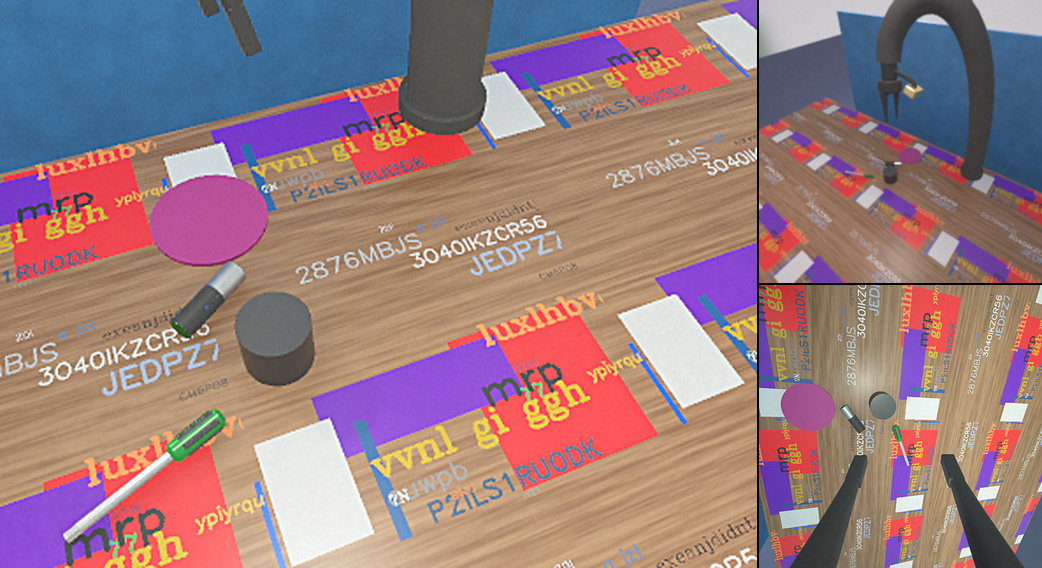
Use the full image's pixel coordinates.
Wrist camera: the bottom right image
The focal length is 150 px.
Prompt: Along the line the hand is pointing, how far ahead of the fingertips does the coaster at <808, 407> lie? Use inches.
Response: It's 8.9 in.

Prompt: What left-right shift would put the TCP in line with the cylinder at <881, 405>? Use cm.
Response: Approximately 4.4 cm to the left.

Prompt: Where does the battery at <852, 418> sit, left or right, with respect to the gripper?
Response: The answer is left.

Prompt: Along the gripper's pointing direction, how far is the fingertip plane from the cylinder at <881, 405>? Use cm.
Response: 22.3 cm ahead.

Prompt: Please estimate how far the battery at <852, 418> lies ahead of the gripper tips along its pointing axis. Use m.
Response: About 0.227 m along the axis.

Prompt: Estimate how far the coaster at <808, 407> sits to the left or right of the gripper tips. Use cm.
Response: It comes to 20.4 cm to the left.

